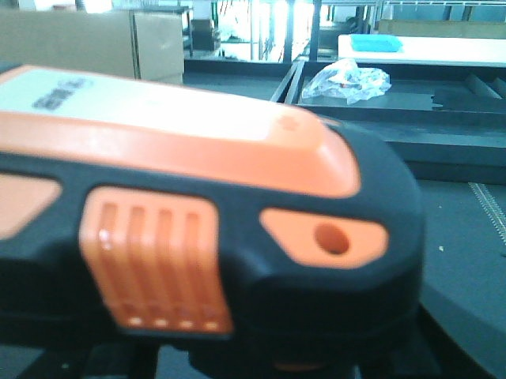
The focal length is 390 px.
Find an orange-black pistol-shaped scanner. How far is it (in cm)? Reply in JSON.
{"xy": [198, 229], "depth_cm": 5.7}
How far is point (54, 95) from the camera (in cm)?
7.8
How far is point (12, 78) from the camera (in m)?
0.08
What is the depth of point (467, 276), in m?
0.56
